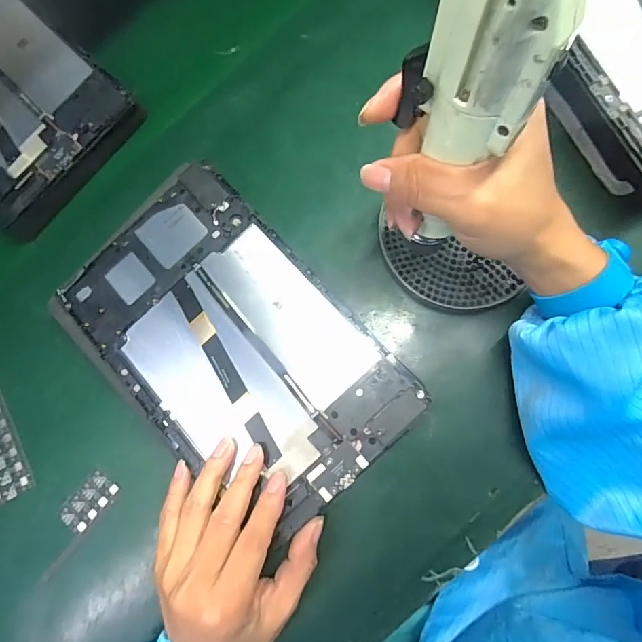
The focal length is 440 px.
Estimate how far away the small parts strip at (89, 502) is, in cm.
33.0
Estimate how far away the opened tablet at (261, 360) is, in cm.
30.4
